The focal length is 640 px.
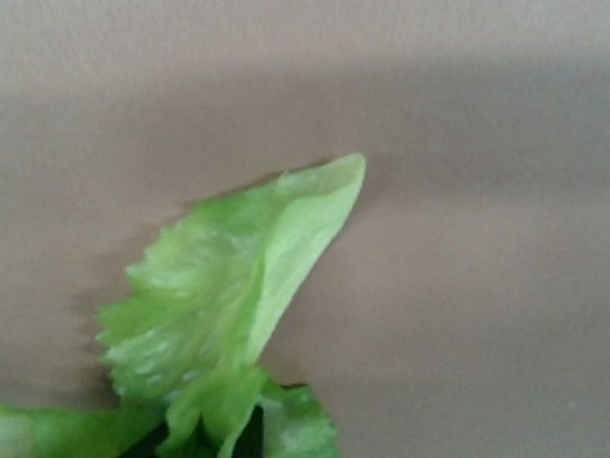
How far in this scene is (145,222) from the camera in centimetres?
14.2

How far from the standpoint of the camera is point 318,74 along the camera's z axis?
13.4 centimetres

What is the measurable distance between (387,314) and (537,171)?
4.7 cm

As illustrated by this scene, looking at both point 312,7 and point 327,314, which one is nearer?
point 312,7

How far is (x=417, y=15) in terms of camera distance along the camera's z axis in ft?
0.433

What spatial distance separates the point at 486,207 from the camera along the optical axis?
5.77 inches

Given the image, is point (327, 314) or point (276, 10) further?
point (327, 314)

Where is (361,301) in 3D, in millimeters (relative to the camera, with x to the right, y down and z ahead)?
(13, 17, 152)

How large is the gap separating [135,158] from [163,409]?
59 millimetres

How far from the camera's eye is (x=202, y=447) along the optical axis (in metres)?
0.134

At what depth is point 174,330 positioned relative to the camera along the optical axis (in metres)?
0.145

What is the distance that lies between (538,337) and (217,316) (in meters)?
0.078

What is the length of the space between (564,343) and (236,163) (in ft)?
0.298

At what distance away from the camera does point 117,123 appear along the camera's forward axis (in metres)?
0.134

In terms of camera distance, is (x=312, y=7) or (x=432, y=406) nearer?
(x=312, y=7)

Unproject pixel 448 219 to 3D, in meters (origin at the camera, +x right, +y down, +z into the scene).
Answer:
(0.032, -0.002, 0.147)

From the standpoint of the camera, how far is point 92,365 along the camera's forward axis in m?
0.152

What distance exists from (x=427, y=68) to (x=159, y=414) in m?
0.099

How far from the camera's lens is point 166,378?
14.7 centimetres

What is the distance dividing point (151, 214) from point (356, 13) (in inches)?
2.44

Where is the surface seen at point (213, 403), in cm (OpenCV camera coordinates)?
(-2.0, 3.7, 13.6)
